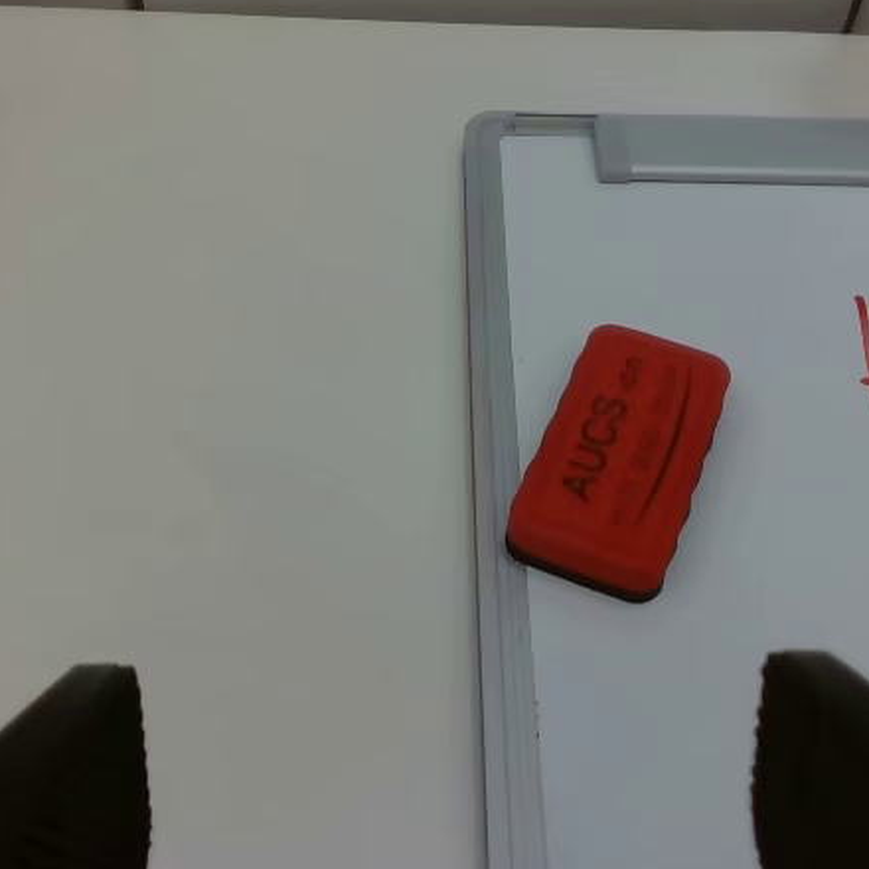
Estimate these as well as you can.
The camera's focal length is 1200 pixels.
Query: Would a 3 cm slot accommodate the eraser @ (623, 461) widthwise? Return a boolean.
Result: False
